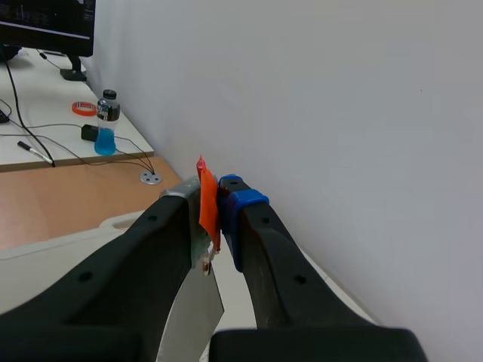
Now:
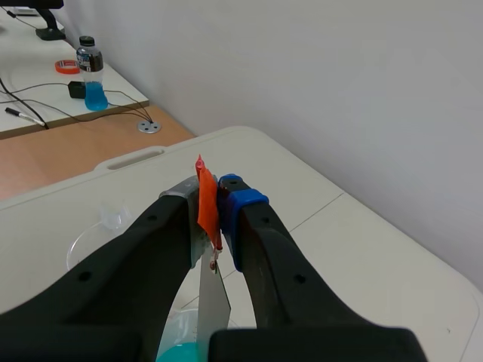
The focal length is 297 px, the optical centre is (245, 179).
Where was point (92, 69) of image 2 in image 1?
[108, 119]
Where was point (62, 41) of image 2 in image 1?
[82, 82]
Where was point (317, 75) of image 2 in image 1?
[314, 164]
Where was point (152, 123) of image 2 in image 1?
[153, 174]
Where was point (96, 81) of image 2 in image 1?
[110, 128]
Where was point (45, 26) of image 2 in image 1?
[70, 68]
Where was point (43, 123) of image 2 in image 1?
[51, 161]
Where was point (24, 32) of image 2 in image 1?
[49, 70]
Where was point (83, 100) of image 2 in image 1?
[93, 143]
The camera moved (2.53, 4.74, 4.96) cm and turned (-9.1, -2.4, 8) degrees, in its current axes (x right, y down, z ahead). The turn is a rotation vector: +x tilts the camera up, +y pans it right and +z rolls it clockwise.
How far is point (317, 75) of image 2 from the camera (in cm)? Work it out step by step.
In image 1: (314, 164)
Lens distortion: small
With the camera's turn undone = (314, 164) rotated by (9.1, 2.4, -8) degrees = (323, 105)
Shift in y = 105 - 75 = 30 px
Pixels from centre = 105 - 179 = -74 px
Depth = (focal length · move down - pixels from centre · move ahead) / shift = (297 · 4.74 - (-74) · 4.96) / 30 = (1407.78 - (-367.04)) / 30 = 1774.82 / 30 = 59.2 cm
